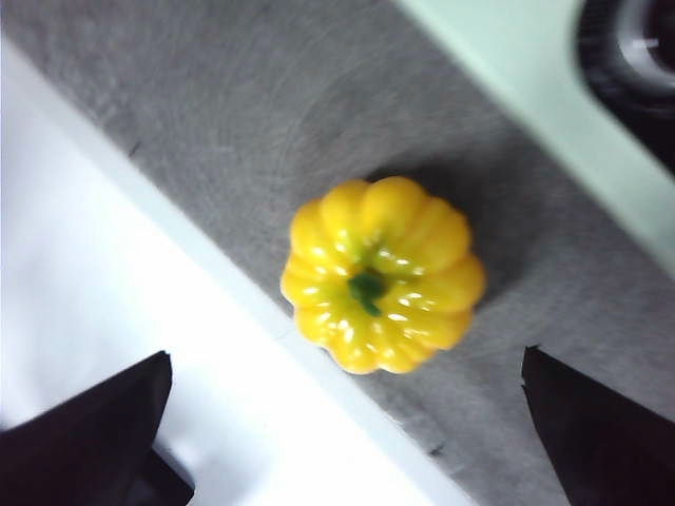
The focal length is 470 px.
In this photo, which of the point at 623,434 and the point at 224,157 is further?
the point at 224,157

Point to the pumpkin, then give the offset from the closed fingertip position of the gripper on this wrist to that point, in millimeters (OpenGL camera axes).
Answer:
(383, 276), offset (13, 20, -56)

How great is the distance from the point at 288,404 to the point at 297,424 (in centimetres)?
1.3

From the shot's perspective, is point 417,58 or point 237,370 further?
point 237,370

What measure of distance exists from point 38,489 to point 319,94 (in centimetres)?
18.2

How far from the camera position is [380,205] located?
0.178 m

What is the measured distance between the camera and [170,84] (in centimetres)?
23.3

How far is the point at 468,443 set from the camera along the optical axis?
0.240 m

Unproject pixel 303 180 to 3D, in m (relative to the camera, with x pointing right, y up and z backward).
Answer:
(-0.021, 0.034, -0.229)

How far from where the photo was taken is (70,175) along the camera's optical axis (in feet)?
0.855

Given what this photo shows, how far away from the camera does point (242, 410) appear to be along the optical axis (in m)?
0.270

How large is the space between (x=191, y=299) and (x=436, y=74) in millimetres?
170

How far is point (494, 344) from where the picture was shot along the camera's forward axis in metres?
0.225

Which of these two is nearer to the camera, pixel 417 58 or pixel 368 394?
pixel 417 58

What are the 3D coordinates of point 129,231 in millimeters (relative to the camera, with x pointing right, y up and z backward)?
(-118, 11, -260)

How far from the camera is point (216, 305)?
0.258m

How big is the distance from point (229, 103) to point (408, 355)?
0.144m

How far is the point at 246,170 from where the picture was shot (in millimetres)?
234
